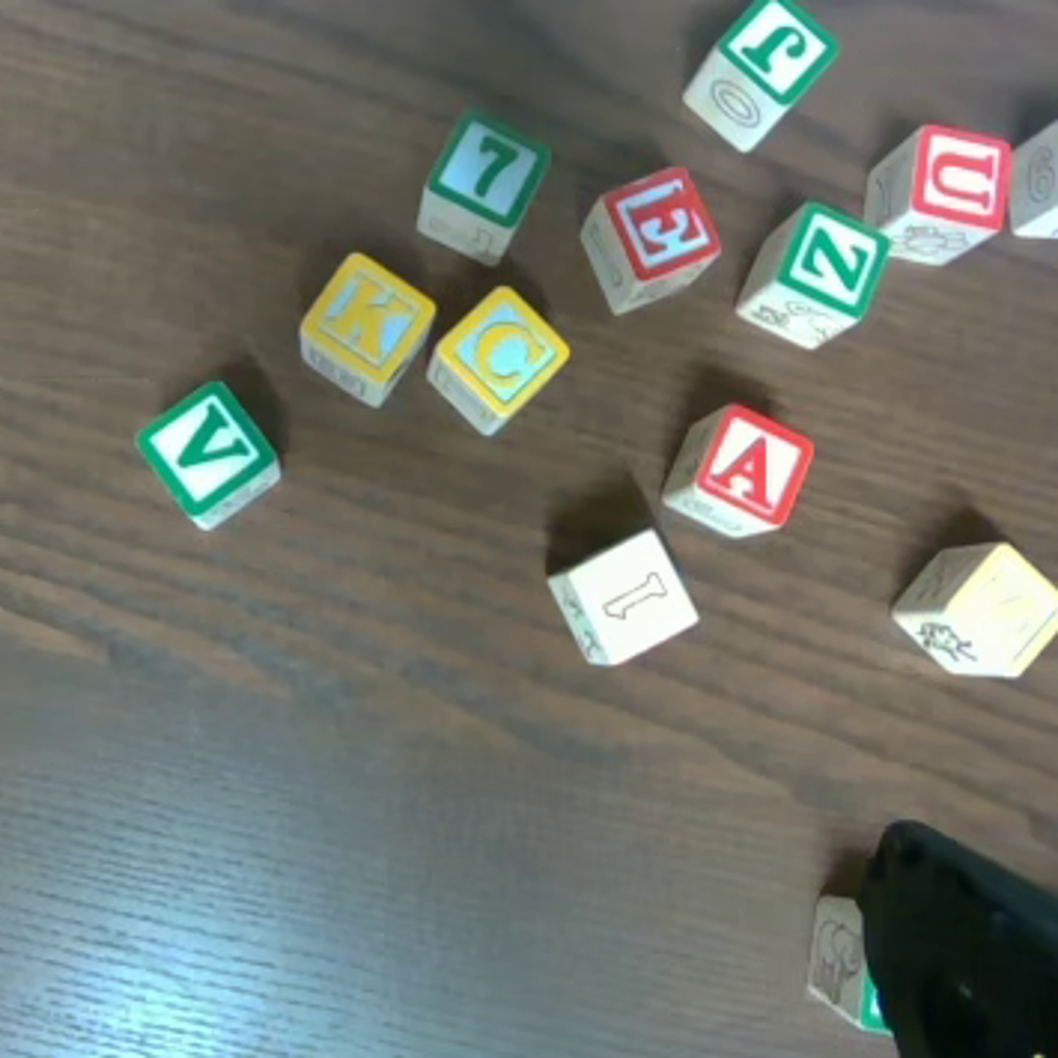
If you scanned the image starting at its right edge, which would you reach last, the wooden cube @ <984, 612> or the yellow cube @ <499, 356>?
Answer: the yellow cube
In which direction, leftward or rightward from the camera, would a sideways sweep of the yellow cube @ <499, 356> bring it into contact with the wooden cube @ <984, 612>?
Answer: rightward
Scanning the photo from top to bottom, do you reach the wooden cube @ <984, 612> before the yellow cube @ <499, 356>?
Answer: no
